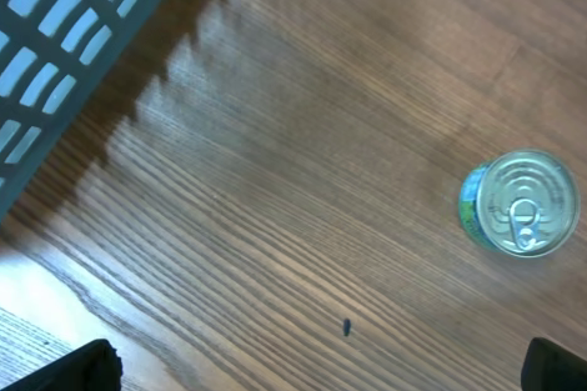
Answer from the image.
Question: Which direction, left or right, aligns the end effector with the can?
Answer: right

Question: Along the gripper's forward direction, how far do the fingertips have left to the can in centimetres?
Answer: 19

